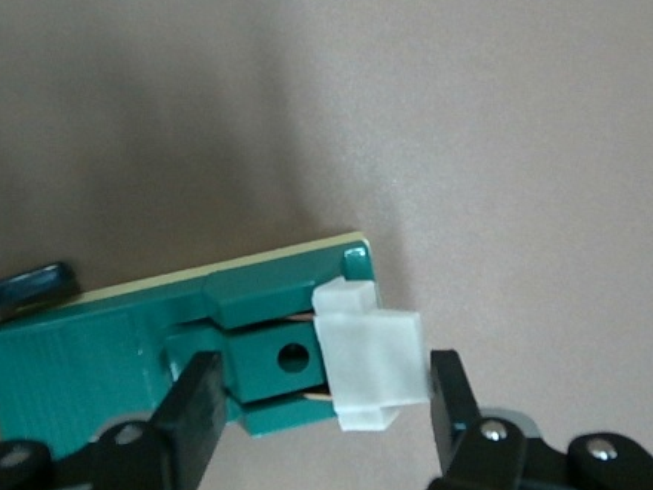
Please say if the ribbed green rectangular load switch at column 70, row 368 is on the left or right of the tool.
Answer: left
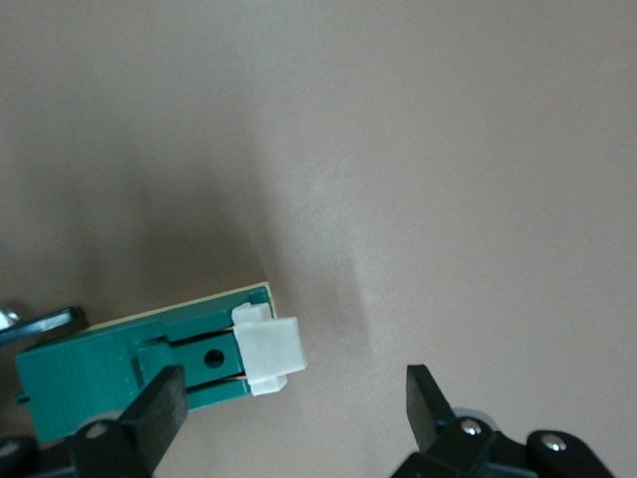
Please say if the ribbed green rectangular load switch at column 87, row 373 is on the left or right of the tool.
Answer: left
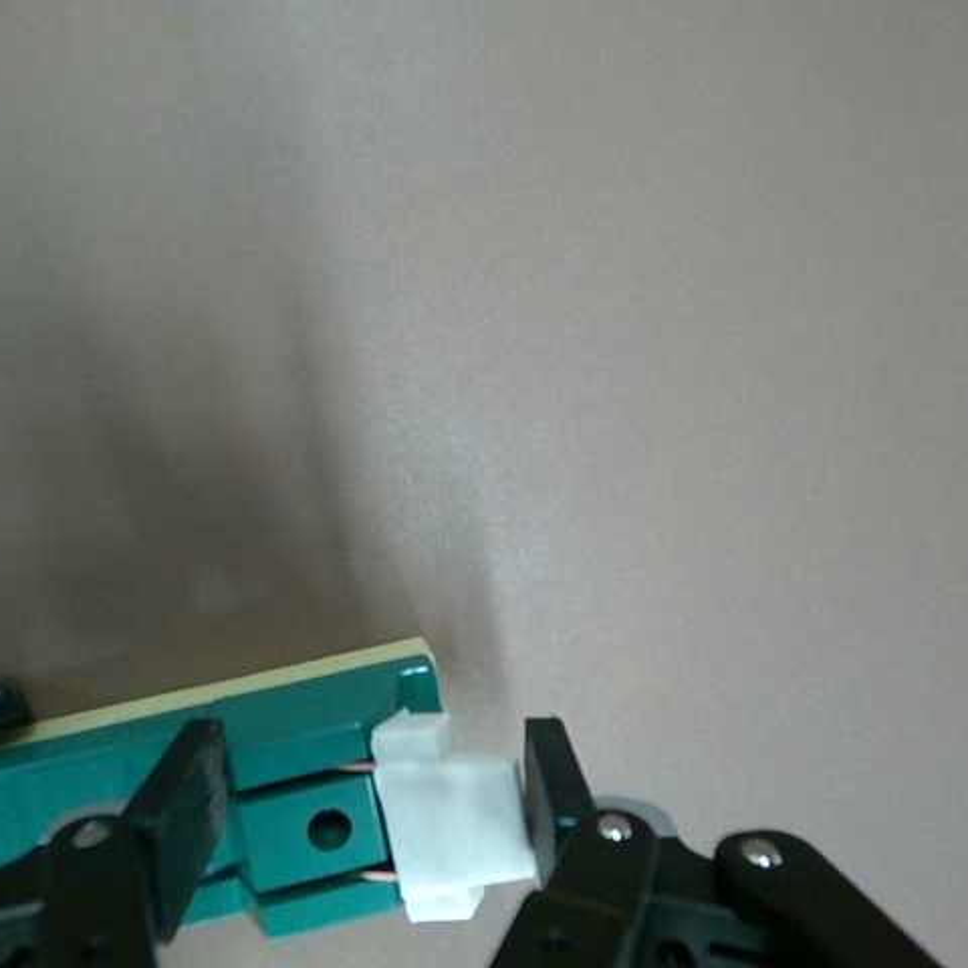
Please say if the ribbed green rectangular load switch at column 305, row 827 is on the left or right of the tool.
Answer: left
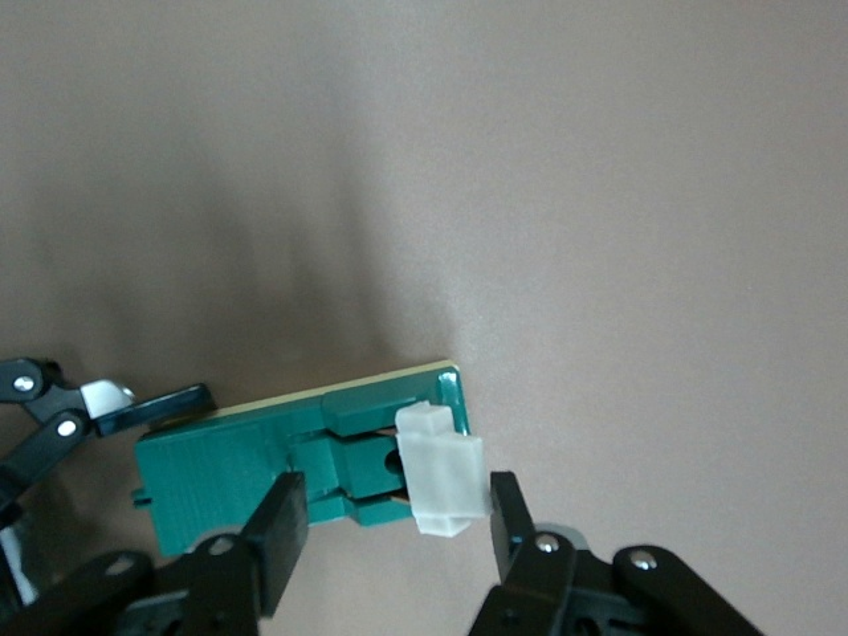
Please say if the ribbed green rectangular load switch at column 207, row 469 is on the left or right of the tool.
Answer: left
